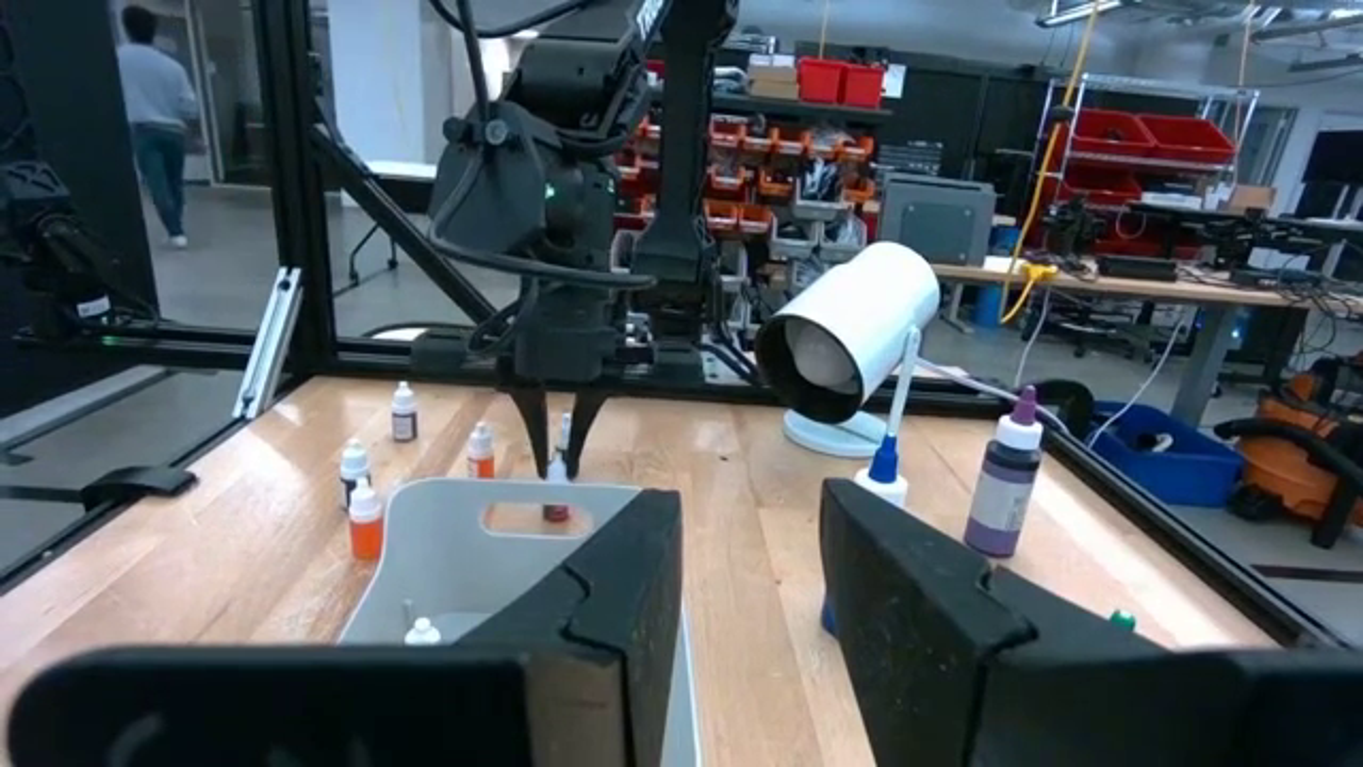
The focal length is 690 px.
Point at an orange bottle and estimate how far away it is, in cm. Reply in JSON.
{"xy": [367, 510], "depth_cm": 40.6}
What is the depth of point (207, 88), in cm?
424.5
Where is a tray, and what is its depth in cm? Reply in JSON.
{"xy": [456, 565], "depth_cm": 36.3}
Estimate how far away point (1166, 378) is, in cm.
309.6
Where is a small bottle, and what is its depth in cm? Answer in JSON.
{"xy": [1006, 482], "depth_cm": 45.2}
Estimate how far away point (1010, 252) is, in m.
2.304
